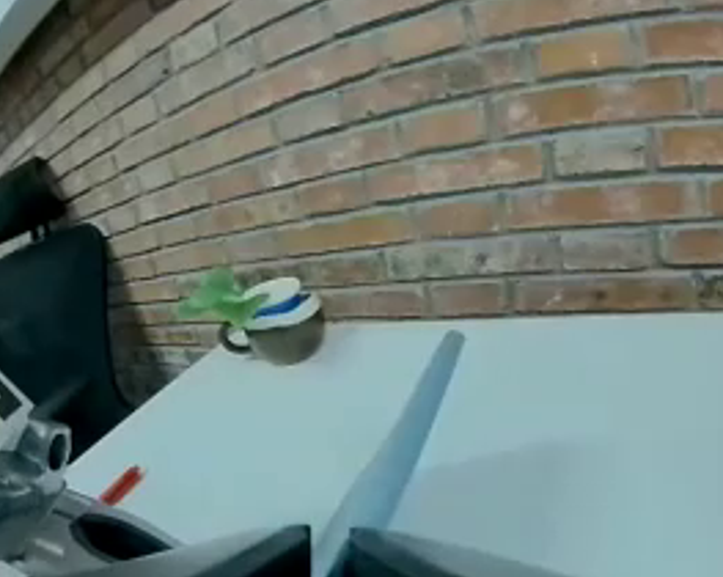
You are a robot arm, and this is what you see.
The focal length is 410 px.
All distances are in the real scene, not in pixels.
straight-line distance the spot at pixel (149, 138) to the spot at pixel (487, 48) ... 617 millimeters.
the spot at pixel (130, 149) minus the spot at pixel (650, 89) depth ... 358 millimeters.
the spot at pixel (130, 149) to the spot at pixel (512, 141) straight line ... 714 millimeters.
